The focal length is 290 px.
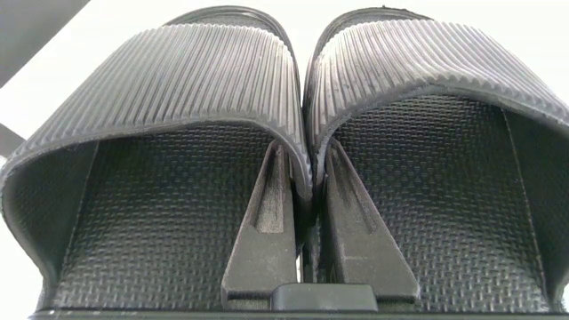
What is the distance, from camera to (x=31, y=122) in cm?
28.1

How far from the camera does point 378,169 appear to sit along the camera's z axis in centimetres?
11.7

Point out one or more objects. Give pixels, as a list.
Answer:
- black slippers (213, 98)

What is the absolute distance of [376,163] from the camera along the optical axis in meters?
0.117

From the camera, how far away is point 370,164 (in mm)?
117
